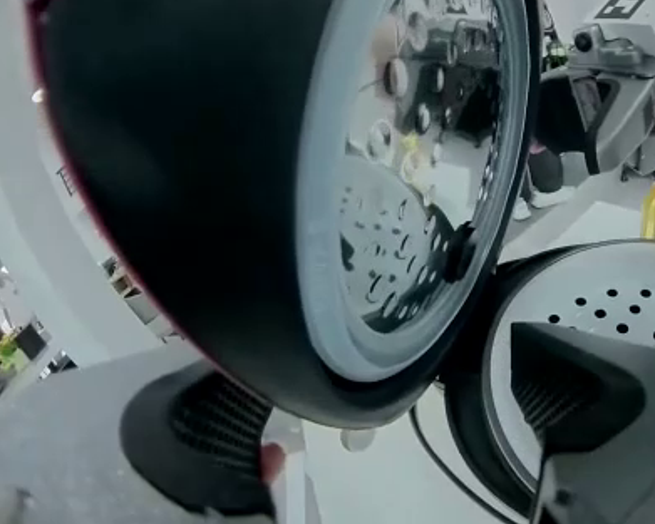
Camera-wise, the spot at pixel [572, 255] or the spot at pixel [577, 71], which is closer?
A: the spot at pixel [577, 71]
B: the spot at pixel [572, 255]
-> A
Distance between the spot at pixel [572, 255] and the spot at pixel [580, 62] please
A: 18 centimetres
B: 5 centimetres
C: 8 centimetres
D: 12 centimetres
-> A
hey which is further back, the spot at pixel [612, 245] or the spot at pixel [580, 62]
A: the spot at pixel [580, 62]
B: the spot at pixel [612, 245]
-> B
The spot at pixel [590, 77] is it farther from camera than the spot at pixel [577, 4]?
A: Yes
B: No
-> B
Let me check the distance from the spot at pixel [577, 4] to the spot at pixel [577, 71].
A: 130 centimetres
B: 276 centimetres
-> B
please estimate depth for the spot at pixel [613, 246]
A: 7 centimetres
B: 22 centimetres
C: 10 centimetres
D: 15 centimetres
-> D
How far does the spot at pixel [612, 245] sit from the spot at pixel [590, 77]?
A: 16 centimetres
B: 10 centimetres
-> A
